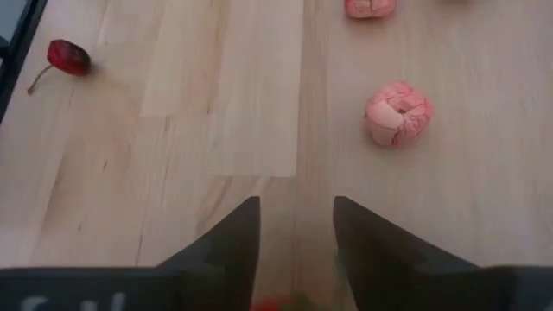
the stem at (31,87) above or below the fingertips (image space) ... Above.
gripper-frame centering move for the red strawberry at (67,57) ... 13.4 cm to the left, 5.3 cm up.
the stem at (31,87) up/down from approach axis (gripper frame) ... 3.4 cm up.
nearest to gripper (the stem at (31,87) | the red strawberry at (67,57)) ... The red strawberry.
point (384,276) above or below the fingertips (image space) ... Below.
